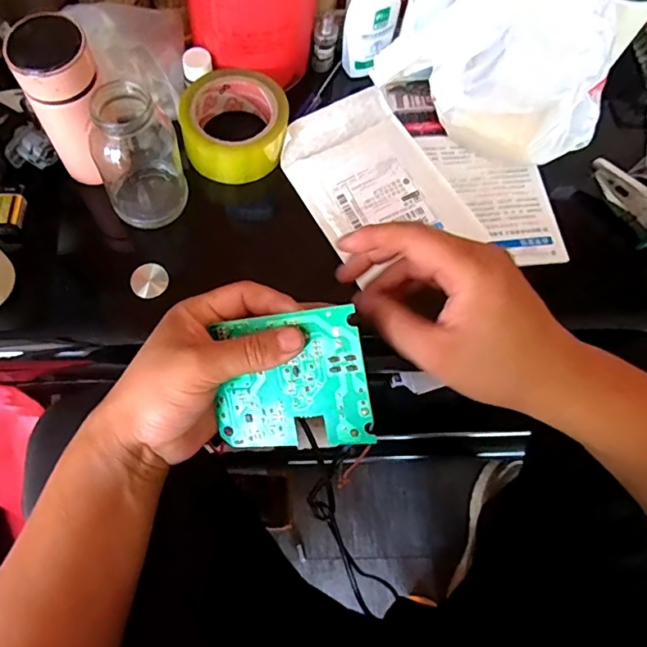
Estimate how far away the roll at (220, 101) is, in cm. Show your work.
Edge pixels: (233, 68), (233, 185)
Physical size ≈ 11.6 cm
Size in pixels = 185 - 68 = 117 px
Focal length ≈ 500 px
Distance = focal length × physical size / size in pixels = 500 × 11.6 / 117 = 49.6 cm
